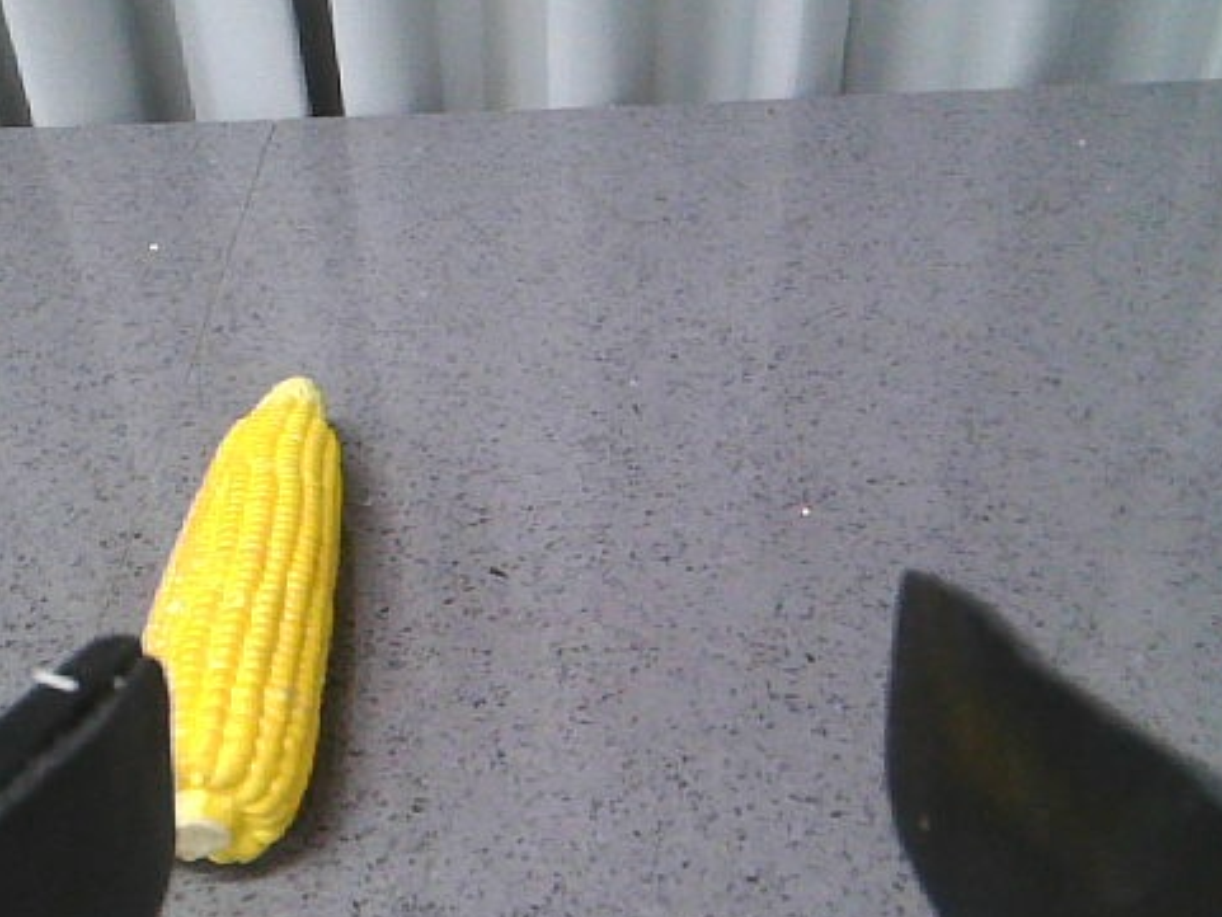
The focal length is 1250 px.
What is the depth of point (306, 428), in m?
0.409
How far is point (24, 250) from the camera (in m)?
0.587
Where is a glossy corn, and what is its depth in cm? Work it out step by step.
Pixel: (242, 621)
Endpoints: (152, 606), (328, 630)
Size in pixels = √((328 − 152)² + (630 − 606)²) = 178 px
Actual size ≈ 4.8 cm
Distance = focal length × actual size ÷ size in pixels = 1250 × 4.8 ÷ 178 = 33.7 cm
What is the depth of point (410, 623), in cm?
38.8
